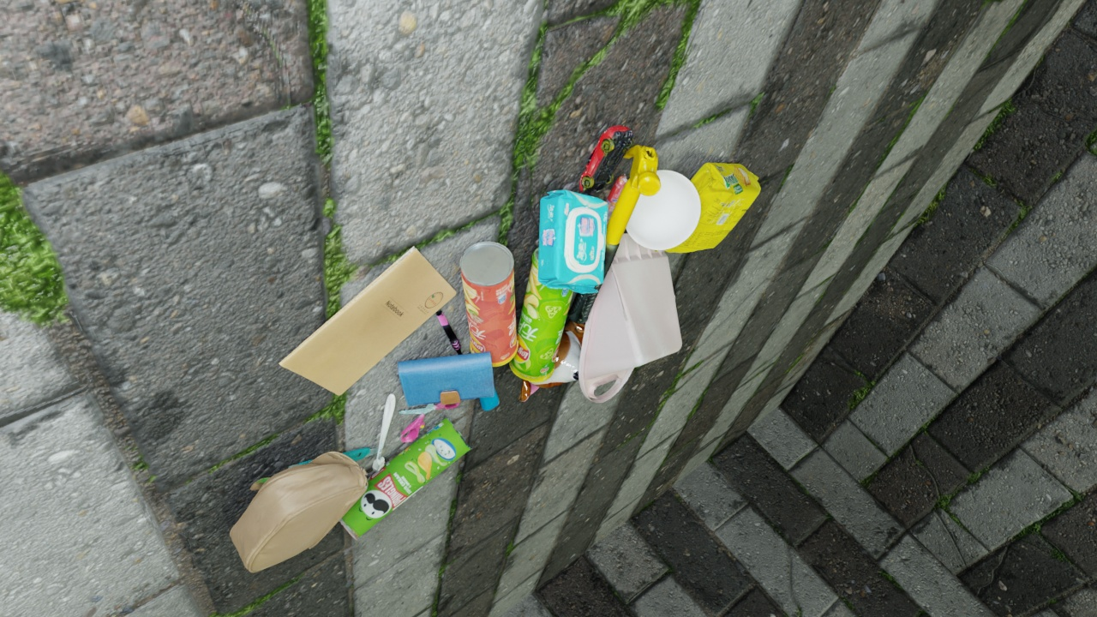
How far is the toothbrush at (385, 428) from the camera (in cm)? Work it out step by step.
Edge pixels: (393, 394), (376, 473)
Physical size across the line of sight ≈ 12.3 cm
Size in the image = √((393 - 376)² + (473 - 394)²) = 81 px
Focal length ≈ 790 px
Distance from the camera = focal length × physical size / size in the image = 790 × 12.3 / 81 = 120.0 cm
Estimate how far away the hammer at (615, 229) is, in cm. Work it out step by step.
Edge pixels: (645, 145), (579, 335)
Physical size across the line of sight ≈ 28.2 cm
Size in the image = √((645 - 579)² + (335 - 145)²) = 201 px
Distance from the camera = focal length × physical size / size in the image = 790 × 28.2 / 201 = 110.8 cm
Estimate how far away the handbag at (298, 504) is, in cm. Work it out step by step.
Edge pixels: (230, 537), (367, 473)
Physical size across the line of sight ≈ 20.8 cm
Size in the image = √((367 - 230)² + (537 - 473)²) = 151 px
Distance from the camera = focal length × physical size / size in the image = 790 × 20.8 / 151 = 108.8 cm
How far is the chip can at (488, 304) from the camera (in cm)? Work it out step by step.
Edge pixels: (489, 241), (493, 366)
Physical size across the line of sight ≈ 17.2 cm
Size in the image = √((493 - 489)² + (366 - 241)²) = 125 px
Distance from the camera = focal length × physical size / size in the image = 790 × 17.2 / 125 = 108.7 cm
